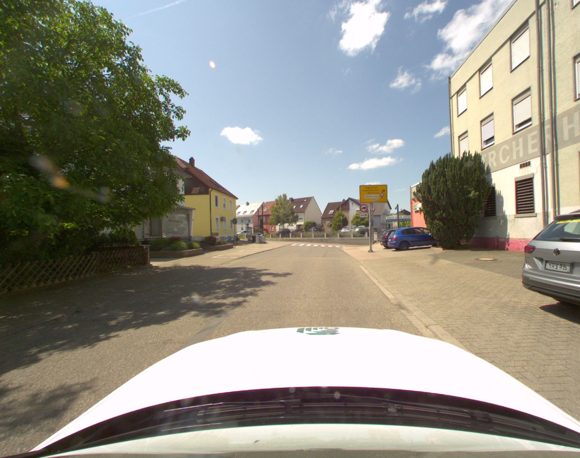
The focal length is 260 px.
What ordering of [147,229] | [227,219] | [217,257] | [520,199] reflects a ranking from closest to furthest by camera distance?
[520,199]
[217,257]
[147,229]
[227,219]

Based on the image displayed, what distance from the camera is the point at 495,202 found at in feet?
41.7

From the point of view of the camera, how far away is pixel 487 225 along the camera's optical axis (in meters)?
13.3

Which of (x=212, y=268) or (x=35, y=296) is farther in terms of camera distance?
(x=212, y=268)

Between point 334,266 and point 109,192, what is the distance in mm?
8299

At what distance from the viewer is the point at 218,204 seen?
122 ft

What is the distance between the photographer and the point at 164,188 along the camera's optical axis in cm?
1111

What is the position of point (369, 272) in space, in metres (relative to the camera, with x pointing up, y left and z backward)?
(-1.52, -2.86, -9.03)

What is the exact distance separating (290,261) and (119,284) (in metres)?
6.93

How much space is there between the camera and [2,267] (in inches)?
308

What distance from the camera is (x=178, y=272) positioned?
11383mm

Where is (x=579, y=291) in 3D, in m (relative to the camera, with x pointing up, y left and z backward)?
(-0.82, -3.87, -3.11)

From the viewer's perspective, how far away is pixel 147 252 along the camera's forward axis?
13.5 metres

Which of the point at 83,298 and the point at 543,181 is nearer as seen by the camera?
the point at 83,298

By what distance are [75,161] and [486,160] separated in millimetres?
18385

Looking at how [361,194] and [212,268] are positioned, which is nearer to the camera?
[212,268]

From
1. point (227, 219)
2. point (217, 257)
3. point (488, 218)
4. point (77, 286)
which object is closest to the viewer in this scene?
point (77, 286)

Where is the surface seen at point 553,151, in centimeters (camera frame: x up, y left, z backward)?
(294, -1015, -909)

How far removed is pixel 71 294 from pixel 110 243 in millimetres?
6314

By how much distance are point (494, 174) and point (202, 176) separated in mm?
33868

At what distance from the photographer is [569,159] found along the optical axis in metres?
8.62

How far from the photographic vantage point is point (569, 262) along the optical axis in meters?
3.36

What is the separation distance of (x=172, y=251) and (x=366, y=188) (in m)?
13.7
